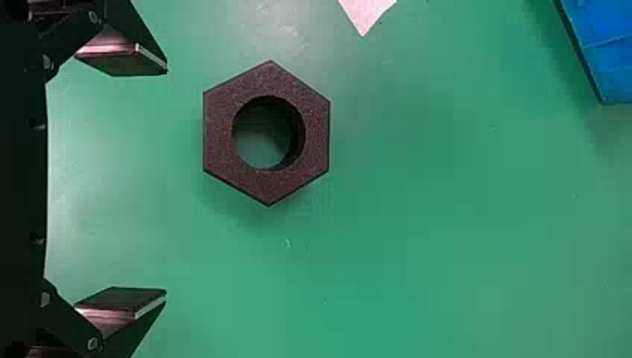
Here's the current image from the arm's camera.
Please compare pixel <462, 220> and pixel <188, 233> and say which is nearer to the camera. pixel <188, 233>
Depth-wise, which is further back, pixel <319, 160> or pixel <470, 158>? pixel <470, 158>
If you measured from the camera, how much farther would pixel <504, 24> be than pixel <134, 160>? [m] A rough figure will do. ~0.08 m
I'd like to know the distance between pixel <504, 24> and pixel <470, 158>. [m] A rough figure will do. ~0.14 m
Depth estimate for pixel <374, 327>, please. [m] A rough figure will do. ~0.31 m
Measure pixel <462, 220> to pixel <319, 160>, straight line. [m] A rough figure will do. ~0.19 m
